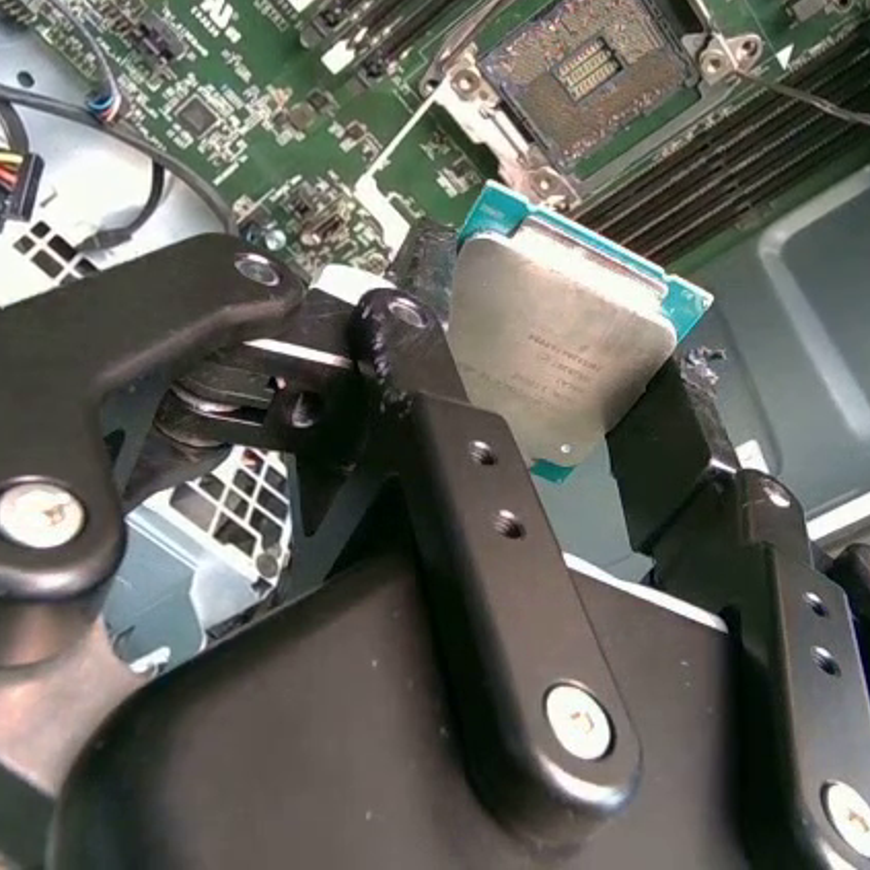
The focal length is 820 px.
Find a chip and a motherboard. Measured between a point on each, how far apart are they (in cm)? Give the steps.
Chip: pixel (595, 62), depth ≈ 27.8 cm
Motherboard: pixel (358, 52), depth ≈ 27.4 cm
Difference across the image ≈ 8.0 cm
Depth difference = 27.8 - 27.4 = 0.4 cm
Total distance = √(difference across the image² + depth difference²) = √(8.0² + 0.4²) = 8.0 cm
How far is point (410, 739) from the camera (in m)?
0.06
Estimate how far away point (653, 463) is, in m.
0.14
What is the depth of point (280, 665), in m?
0.06
